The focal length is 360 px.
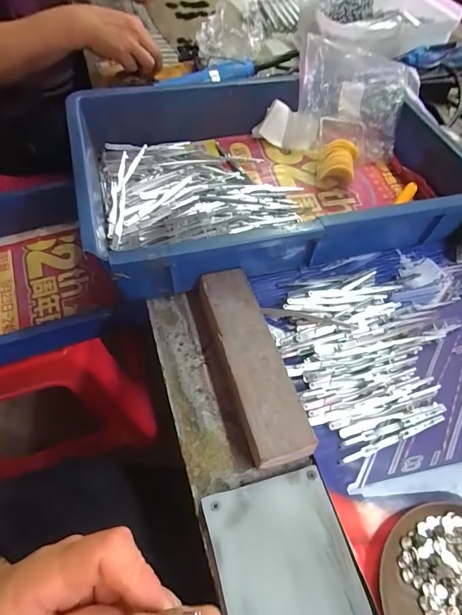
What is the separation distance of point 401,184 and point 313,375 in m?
0.330

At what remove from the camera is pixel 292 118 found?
51.7 centimetres

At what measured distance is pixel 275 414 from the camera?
28.3cm

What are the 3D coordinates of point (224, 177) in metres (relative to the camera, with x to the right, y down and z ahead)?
(-0.007, -0.162, 0.465)

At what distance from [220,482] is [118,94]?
18.01 inches

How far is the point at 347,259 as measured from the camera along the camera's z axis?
423 mm

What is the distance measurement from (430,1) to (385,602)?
1027 mm

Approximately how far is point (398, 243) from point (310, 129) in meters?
0.211

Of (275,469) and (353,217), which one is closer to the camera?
(275,469)

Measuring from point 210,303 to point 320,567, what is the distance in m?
0.226

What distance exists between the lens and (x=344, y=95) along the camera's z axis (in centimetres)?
50.1

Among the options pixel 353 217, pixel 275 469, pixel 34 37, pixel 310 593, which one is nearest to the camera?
pixel 310 593

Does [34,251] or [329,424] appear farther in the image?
[34,251]

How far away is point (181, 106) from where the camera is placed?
0.490 meters

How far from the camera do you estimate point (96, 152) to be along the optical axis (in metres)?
0.500

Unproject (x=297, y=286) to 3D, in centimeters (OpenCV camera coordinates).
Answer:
(7.2, -2.1, 39.1)

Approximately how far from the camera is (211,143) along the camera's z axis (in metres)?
0.534

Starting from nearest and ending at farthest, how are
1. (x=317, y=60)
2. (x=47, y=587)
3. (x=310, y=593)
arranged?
1. (x=47, y=587)
2. (x=310, y=593)
3. (x=317, y=60)

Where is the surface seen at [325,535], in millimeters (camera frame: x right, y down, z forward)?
(69, 167, 254)

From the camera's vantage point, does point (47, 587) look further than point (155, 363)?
No

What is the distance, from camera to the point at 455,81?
0.610m

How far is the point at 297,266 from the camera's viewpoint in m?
0.407

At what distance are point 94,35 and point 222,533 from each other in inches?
27.37
